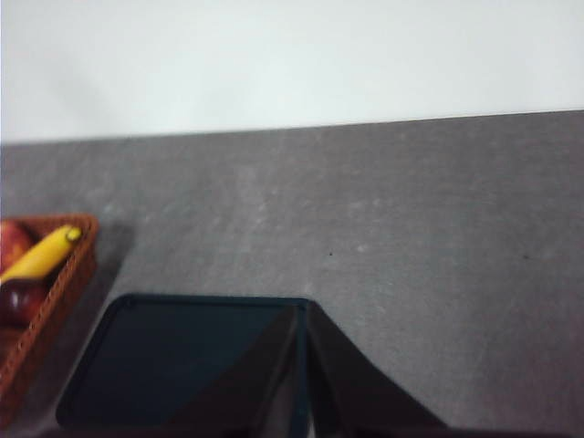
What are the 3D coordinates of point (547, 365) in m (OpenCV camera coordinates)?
(0.237, 0.141, 0.395)

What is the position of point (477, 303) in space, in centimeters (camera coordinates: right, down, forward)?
(19.4, 9.3, 45.1)

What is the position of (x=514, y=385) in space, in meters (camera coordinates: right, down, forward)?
(0.201, 0.157, 0.387)

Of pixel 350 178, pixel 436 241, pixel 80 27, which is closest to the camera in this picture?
pixel 436 241

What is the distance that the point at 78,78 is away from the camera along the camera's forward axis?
29.74 inches

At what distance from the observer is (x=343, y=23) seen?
24.44 inches

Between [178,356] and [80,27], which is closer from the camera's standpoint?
[178,356]

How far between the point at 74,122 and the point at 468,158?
74.0 centimetres

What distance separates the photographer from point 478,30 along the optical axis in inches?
23.58

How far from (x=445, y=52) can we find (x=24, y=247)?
0.660 meters

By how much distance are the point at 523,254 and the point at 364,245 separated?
0.184 m

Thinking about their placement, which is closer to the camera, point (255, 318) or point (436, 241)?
point (255, 318)

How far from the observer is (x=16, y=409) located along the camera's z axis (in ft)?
1.452

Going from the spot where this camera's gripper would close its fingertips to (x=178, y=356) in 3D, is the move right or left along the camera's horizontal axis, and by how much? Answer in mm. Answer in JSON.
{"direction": "left", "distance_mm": 135}

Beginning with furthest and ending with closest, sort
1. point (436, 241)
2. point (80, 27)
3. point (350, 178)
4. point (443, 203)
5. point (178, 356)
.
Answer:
point (80, 27)
point (350, 178)
point (443, 203)
point (436, 241)
point (178, 356)

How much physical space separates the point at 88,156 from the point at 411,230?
619 millimetres

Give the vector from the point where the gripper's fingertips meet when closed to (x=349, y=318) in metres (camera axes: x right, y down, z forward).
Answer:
(0.056, 0.083, 0.340)

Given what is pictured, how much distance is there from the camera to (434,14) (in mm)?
594

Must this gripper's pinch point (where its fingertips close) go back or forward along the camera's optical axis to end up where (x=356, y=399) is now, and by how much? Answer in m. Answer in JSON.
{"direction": "back", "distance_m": 0.050}

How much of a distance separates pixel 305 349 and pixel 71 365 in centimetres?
27.2

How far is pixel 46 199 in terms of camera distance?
2.337 ft

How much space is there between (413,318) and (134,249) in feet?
1.292

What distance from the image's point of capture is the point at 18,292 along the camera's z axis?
47.5 cm

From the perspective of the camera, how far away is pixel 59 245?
0.515 metres

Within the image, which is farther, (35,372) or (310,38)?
(310,38)

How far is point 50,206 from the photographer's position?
27.37 inches

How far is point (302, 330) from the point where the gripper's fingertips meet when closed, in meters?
0.345
